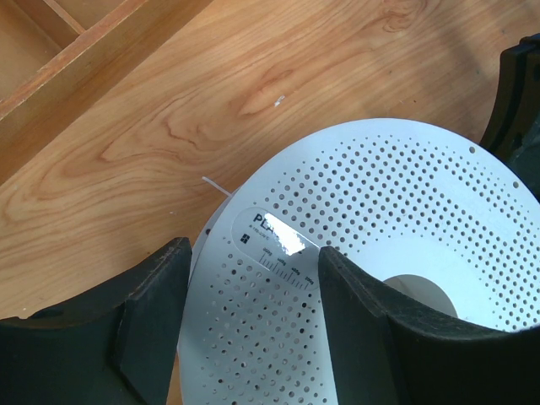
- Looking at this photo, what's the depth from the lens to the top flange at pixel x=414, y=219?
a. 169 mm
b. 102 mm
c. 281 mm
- a
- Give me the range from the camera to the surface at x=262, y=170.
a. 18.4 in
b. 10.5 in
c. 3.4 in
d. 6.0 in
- d
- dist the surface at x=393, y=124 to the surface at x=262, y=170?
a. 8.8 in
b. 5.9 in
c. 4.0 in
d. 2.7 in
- d
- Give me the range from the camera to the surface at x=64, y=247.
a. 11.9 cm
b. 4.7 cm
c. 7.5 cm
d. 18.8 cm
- d
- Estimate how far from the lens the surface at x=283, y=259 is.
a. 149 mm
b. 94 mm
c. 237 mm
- a
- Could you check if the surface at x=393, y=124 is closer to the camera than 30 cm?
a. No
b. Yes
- b
